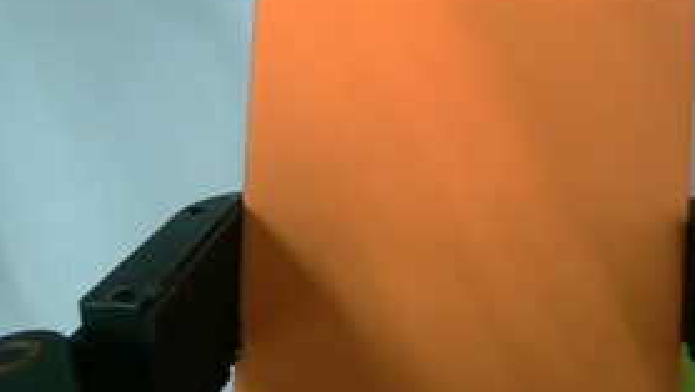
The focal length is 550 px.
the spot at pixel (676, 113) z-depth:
7.7 cm
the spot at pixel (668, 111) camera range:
7.7 cm
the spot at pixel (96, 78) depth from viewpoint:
17.1 cm
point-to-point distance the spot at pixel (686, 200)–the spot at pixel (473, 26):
4.2 cm
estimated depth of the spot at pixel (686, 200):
7.8 cm
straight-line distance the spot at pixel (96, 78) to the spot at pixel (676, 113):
15.8 cm
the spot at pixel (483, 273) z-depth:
8.2 cm
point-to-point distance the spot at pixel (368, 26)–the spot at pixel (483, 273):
4.1 cm
